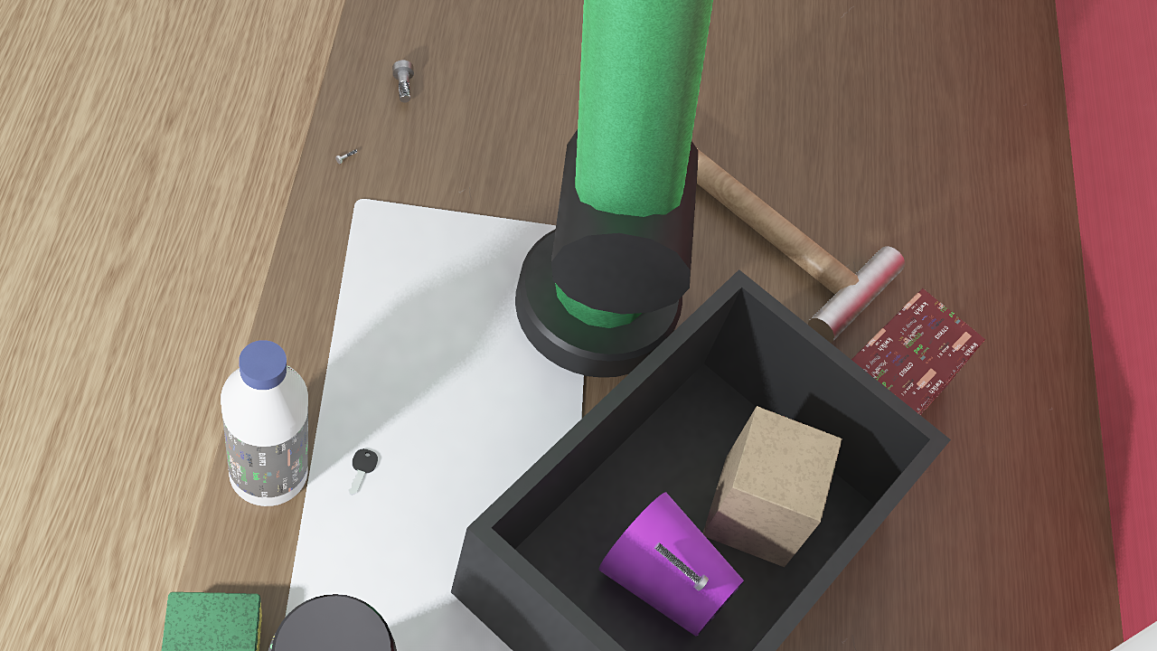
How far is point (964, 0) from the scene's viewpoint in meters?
1.424

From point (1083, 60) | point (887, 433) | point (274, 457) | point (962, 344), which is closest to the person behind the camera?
point (274, 457)

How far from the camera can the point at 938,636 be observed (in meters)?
1.045

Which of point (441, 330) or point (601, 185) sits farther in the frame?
point (441, 330)

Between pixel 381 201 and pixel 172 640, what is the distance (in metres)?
0.421

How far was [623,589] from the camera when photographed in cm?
101.6

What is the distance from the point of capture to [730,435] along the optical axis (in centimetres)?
110.0

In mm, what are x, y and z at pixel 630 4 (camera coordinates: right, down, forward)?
(30, -188, 799)

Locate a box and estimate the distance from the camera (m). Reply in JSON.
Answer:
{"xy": [773, 486], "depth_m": 0.980}

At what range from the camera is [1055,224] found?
128.3 cm

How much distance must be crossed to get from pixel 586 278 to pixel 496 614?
0.250m

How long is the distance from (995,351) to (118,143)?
145.4 cm

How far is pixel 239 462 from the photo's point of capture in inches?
37.67

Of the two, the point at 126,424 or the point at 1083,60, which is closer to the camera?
the point at 1083,60

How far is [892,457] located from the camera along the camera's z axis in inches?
40.73

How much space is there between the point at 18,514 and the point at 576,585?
1072 mm

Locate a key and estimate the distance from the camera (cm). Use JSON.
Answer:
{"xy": [362, 467], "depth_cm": 103.2}

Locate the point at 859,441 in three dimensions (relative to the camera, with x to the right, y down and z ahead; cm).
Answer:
(21.6, 8.9, 105.1)

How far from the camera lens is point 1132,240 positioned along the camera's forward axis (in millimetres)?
1178
